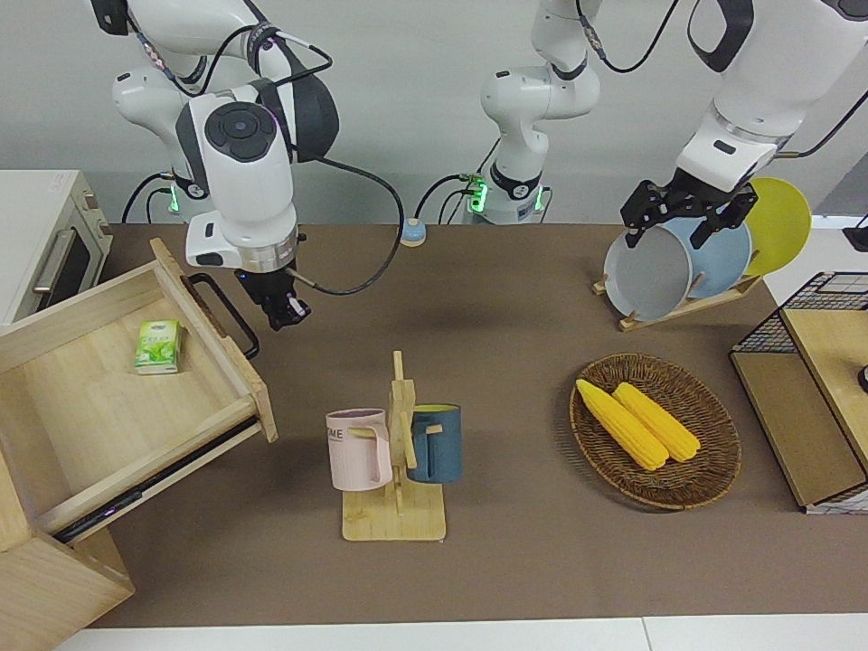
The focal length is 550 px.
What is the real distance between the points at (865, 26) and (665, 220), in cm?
26.5
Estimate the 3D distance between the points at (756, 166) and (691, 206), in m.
0.097
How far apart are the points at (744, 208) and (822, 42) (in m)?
0.244
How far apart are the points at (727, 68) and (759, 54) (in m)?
0.046
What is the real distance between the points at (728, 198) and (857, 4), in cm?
21.9
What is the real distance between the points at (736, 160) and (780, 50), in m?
0.104
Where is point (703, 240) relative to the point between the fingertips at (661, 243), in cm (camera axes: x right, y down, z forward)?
4.7, -0.1, -2.0
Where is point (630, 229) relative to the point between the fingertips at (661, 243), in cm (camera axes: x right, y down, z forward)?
-5.4, -1.6, -2.4
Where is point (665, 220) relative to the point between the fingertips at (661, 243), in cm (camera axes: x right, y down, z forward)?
-3.0, -2.1, -6.4
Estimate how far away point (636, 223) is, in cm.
72.2
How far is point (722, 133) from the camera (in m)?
0.588
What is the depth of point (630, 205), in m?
0.720
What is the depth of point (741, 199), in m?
0.696
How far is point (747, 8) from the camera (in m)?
0.543
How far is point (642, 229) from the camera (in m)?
0.729
